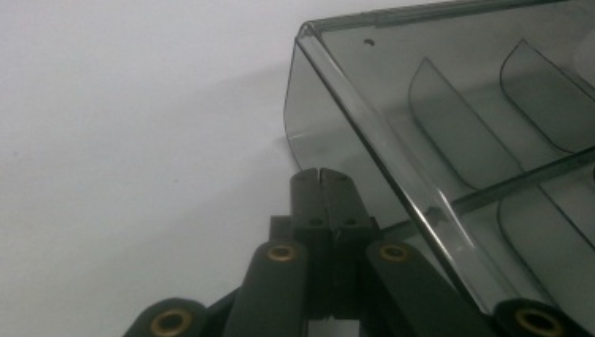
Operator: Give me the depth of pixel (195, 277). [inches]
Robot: 4.2 inches.
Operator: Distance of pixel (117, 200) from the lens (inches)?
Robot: 4.6 inches.
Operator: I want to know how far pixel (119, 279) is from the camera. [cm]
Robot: 10.2 centimetres.
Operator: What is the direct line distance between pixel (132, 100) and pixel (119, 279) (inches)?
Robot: 2.9 inches.
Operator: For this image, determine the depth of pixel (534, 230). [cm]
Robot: 12.5 centimetres.
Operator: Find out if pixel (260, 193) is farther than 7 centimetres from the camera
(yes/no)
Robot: Yes.
